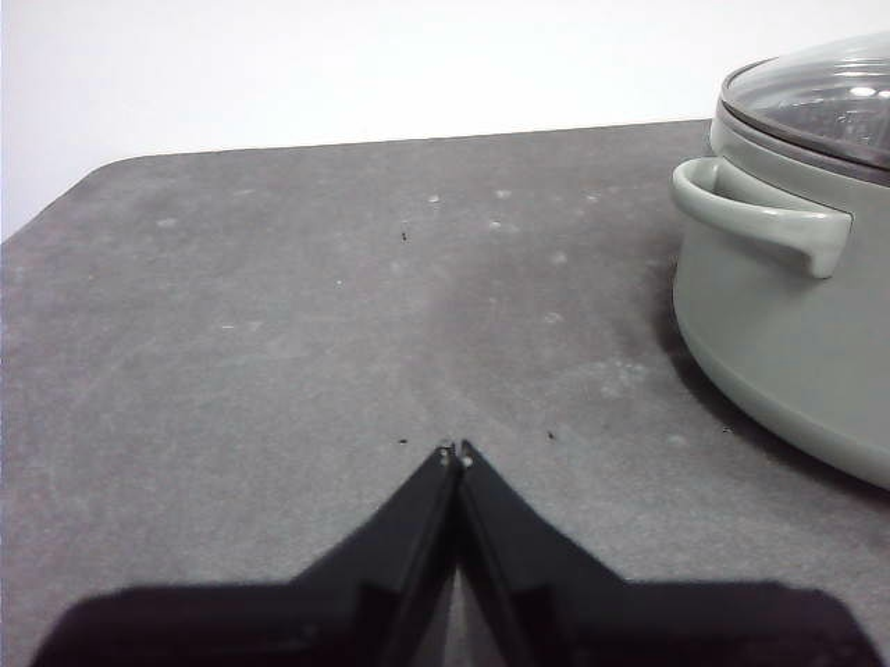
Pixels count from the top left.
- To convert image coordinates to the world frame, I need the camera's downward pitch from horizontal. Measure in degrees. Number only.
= 33
